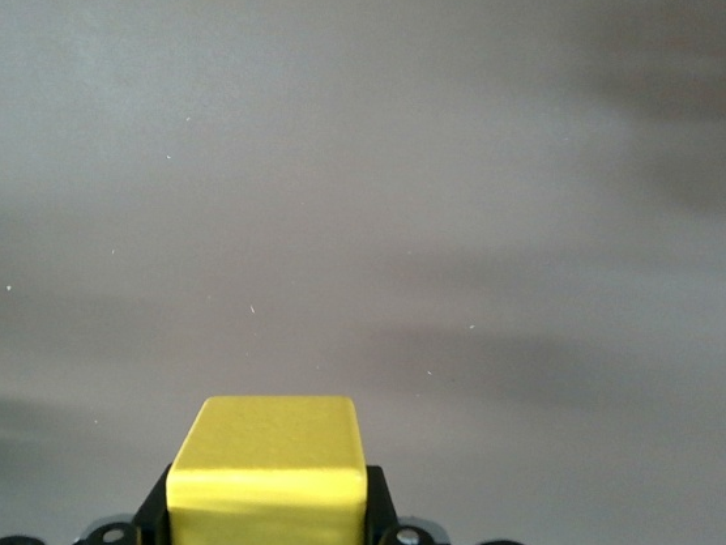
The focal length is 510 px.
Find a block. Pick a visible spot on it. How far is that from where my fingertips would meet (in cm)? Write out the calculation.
Where the fingertips would meet: at (278, 493), depth ≈ 16.4 cm
Block: at (265, 480), depth ≈ 12.1 cm
Ahead = object depth - fingertip depth = 12.1 - 16.4 = -4.3 cm
Right of the fingertips ≈ 0.0 cm
Down from the fingertips ≈ -1.9 cm
Distance = √(ahead² + right² + down²) = √((-4.3)² + 0.0² + (-1.9)²) = 4.7 cm
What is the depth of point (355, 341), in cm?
44.5
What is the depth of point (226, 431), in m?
0.145
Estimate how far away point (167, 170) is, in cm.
40.8
